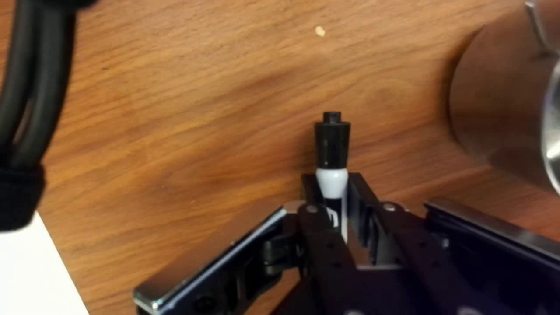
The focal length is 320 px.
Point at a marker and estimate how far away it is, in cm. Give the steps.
Location: (331, 129)
Endpoints: (316, 176), (347, 177)
Apparent span = sqrt((347 - 316)**2 + (177 - 176)**2) = 31 px
Physical span ~ 1.6 cm
Depth = focal length * physical span / apparent span = 320 * 1.6 / 31 = 16.5 cm
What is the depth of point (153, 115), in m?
0.178
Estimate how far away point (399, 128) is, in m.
0.180
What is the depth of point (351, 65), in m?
0.173
